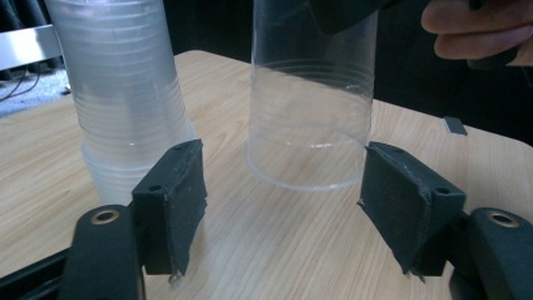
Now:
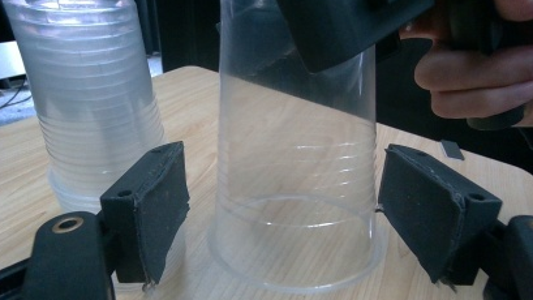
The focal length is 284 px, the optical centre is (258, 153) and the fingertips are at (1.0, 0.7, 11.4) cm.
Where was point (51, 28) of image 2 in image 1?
[87, 7]
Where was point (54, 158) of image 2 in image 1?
[86, 131]
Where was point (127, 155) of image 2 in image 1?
[152, 129]
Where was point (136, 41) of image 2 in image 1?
[161, 19]
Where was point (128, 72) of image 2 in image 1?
[155, 49]
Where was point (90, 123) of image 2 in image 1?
[119, 98]
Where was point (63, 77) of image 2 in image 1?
[96, 54]
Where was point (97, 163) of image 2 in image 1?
[125, 136]
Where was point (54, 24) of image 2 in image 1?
[90, 3]
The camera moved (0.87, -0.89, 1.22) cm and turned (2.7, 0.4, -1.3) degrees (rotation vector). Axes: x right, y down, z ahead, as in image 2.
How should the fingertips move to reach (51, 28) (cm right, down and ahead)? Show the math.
Match in image 1: (87, 7)
Lens distortion: small
With the camera's turn undone = (87, 7) rotated by (-2.7, -0.4, 1.3) degrees = (91, 19)
Parallax in x = 91 − 51 = 40 px
Pixels from centre = 91 − 258 = -167 px
Depth = (focal length × move right − pixels from centre × move ahead) / parallax = (284 × 0.87 − (-167) × 1.22) / 40 = (247.08 − (-203.74)) / 40 = 450.82 / 40 = 11.3 cm
Right of the camera = (x − centre x) × depth / focal length = (51 − 258) × 11.3 / 284 = -8.2 cm
Down from the camera = (y − centre y) × depth / focal length = (28 − 153) × 11.3 / 284 = -5.0 cm
From the fingertips = (right, down, depth) − fingertips = (-8.2, -5.0, 11.3) − (1.0, 0.7, 11.4) = (-9.2, -5.7, -0.1) cm
Is that point where the fingertips would close? no
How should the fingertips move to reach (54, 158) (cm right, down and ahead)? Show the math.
Match in image 1: (86, 131)
Lens distortion: small
With the camera's turn undone = (86, 131) rotated by (-2.7, -0.4, 1.3) degrees = (84, 140)
Parallax in x = 84 − 54 = 30 px
Pixels from centre = 84 − 258 = -174 px
Depth = (focal length × move right − pixels from centre × move ahead) / parallax = (284 × 0.87 − (-174) × 1.22) / 30 = (247.08 − (-212.28)) / 30 = 459.36 / 30 = 15.3 cm
Right of the camera = (x − centre x) × depth / focal length = (54 − 258) × 15.3 / 284 = -11.0 cm
Down from the camera = (y − centre y) × depth / focal length = (158 − 153) × 15.3 / 284 = 0.3 cm
From the fingertips = (right, down, depth) − fingertips = (-11.0, 0.3, 15.3) − (1.0, 0.7, 11.4) = (-12.0, -0.4, 3.9) cm
Is that point where the fingertips would close? no
